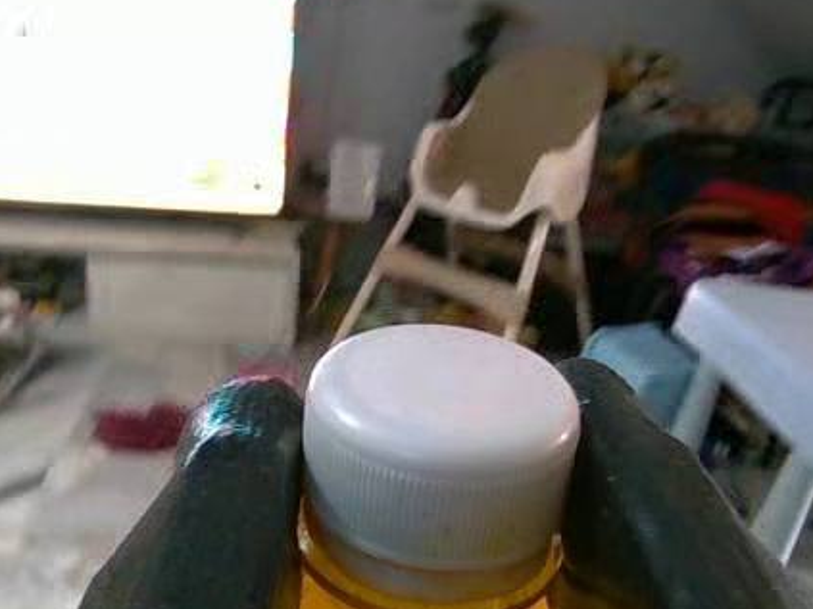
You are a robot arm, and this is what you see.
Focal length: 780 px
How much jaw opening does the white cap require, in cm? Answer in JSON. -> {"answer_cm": 2.5}
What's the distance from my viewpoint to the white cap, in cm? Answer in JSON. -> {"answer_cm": 7.1}
